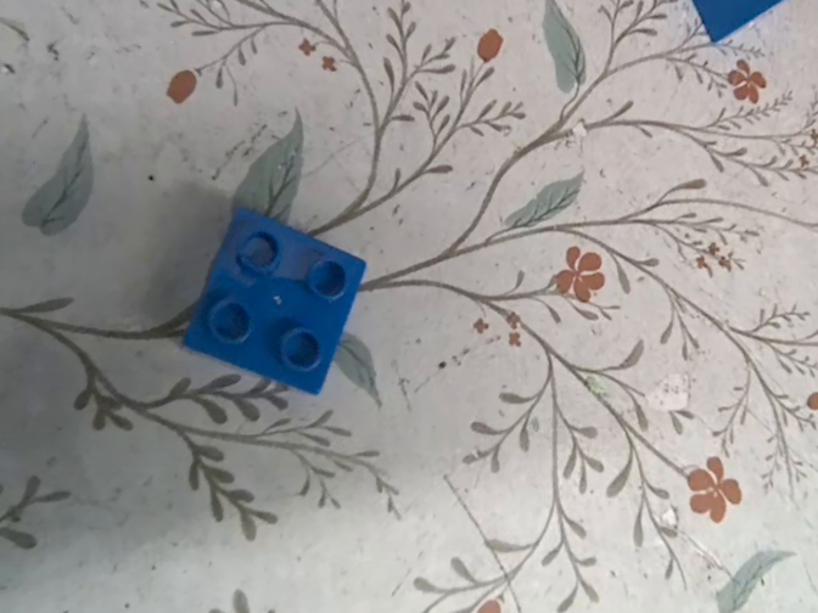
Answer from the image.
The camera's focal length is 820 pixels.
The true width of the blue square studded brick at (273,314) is 3.1 centimetres.
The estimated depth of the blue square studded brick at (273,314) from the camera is 18.2 centimetres.
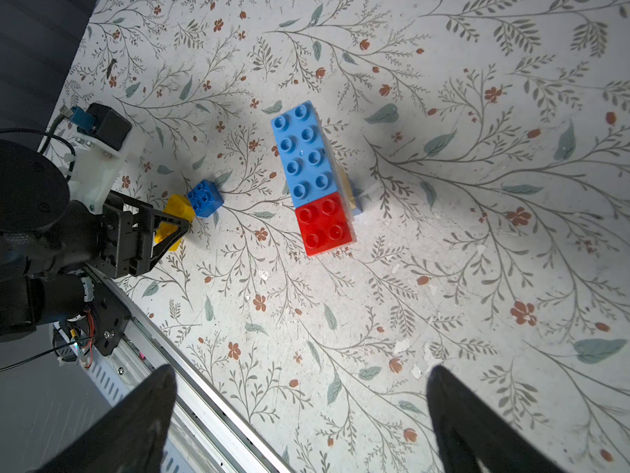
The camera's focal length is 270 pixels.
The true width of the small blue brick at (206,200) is 3.5 centimetres.
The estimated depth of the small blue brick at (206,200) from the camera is 32.5 centimetres.
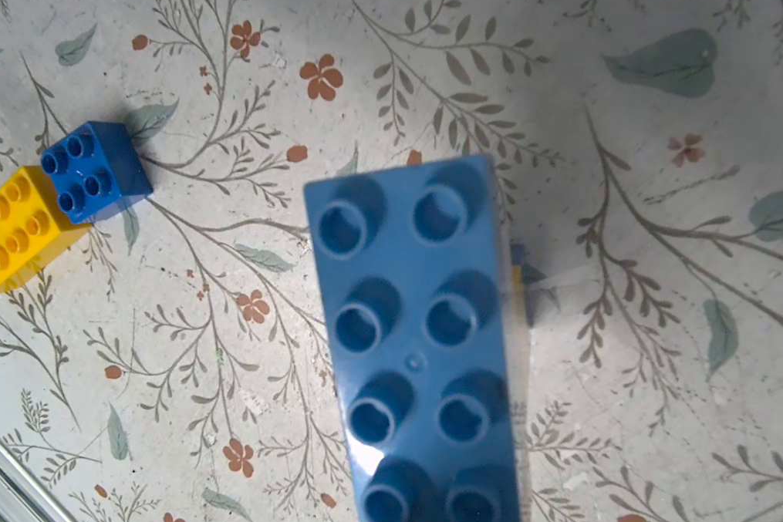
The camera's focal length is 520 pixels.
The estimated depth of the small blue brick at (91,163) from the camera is 21.8 centimetres.
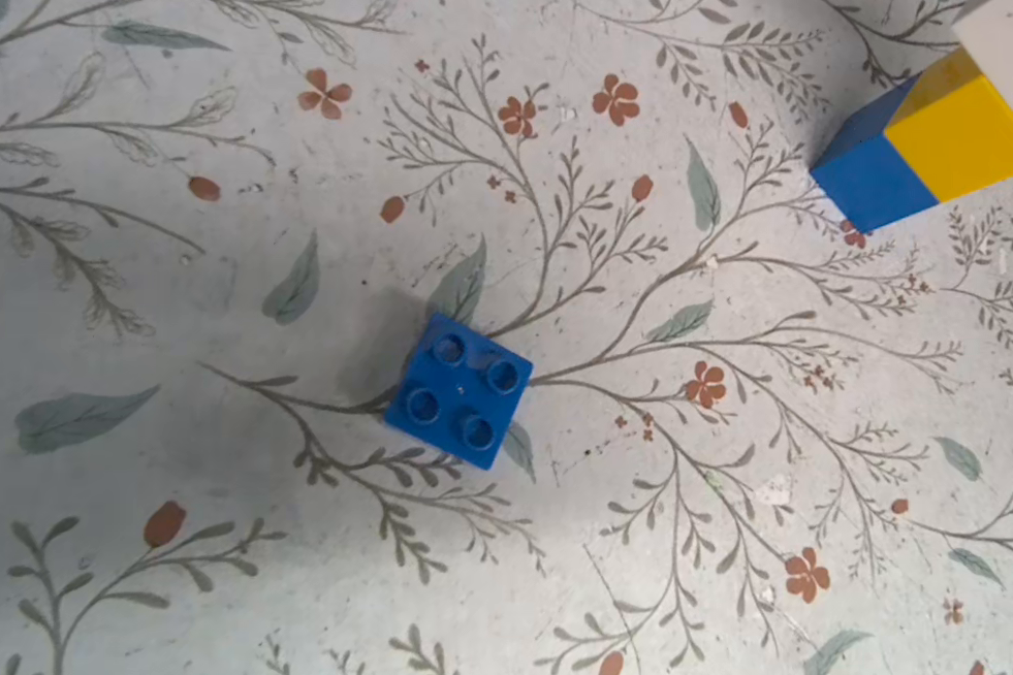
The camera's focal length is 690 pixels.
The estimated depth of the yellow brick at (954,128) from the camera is 20.8 centimetres.
